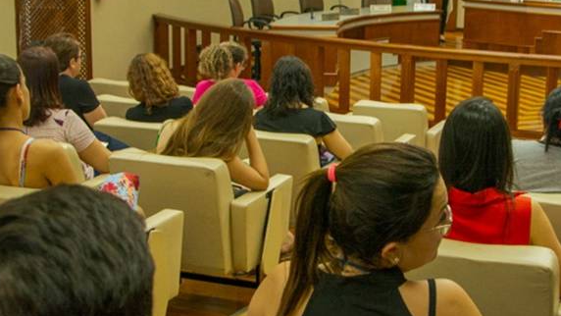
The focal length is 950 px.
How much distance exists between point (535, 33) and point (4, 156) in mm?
8930

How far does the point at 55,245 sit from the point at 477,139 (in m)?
1.94

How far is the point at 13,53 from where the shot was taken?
802 cm

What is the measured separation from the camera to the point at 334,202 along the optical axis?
1848mm

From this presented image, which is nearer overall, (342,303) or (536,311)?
(342,303)

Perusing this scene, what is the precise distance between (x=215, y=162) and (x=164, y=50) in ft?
19.2

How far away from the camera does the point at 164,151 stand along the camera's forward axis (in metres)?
3.90

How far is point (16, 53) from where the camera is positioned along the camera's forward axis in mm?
8034

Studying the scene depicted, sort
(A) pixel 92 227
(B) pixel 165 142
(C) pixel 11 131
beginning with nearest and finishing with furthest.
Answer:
(A) pixel 92 227, (C) pixel 11 131, (B) pixel 165 142

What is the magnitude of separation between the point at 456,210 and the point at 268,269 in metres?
1.36

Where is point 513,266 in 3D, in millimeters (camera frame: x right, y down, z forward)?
(595, 278, 2406)

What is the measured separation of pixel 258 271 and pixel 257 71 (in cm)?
399

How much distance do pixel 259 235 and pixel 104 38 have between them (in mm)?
5360

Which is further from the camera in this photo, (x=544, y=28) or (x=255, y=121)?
(x=544, y=28)

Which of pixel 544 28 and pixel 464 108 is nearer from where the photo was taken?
pixel 464 108

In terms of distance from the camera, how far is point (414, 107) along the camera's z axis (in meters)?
5.57

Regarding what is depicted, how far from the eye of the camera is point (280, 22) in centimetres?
920

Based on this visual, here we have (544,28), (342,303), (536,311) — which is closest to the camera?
(342,303)

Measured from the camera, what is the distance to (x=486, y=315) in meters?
2.50

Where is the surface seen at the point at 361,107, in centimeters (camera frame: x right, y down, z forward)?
(49, -30, 569)

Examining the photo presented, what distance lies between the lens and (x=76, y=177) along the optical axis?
325 cm

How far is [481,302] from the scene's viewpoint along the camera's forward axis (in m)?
2.50

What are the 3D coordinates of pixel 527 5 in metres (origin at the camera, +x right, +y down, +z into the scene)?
(2.95, -1.82, 11.12)
